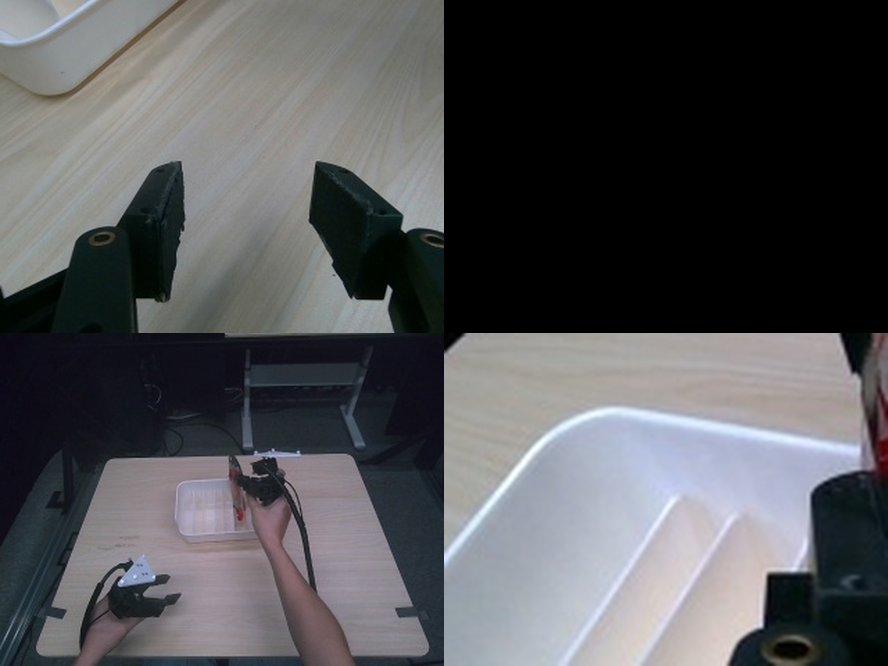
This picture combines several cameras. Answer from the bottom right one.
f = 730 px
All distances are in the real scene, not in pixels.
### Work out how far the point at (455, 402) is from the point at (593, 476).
roughly 0.244 m

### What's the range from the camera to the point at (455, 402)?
roughly 0.474 m

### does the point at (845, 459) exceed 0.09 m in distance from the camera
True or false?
true

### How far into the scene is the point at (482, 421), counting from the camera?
roughly 0.448 m

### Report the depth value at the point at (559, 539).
roughly 0.256 m

